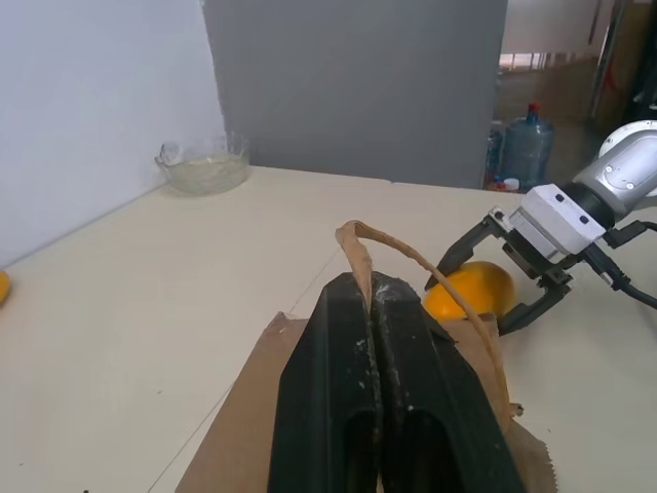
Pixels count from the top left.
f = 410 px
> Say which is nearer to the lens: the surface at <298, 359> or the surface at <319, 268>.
surface at <298, 359>
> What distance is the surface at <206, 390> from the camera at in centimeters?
33.9
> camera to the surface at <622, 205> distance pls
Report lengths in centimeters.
26.8
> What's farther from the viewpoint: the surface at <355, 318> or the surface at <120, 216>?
surface at <120, 216>
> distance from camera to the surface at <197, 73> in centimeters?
77.6
